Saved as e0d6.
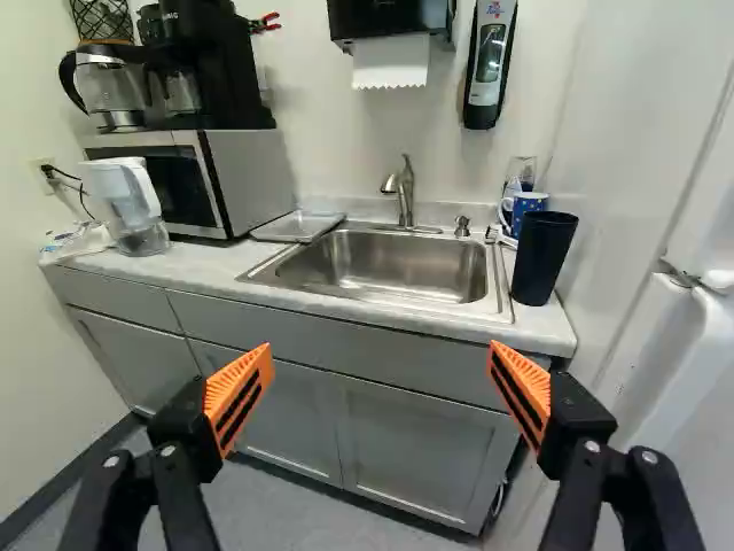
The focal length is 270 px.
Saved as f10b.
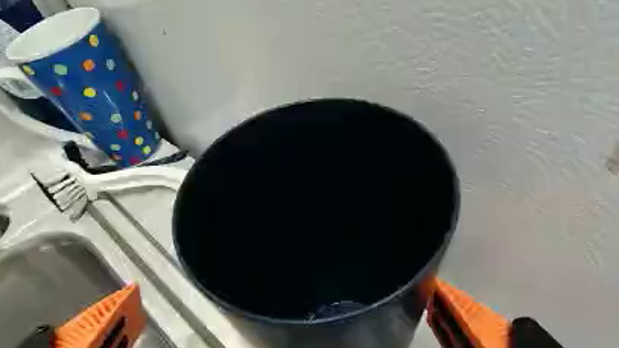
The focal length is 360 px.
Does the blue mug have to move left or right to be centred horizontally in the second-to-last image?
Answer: left
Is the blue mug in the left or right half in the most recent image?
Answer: left
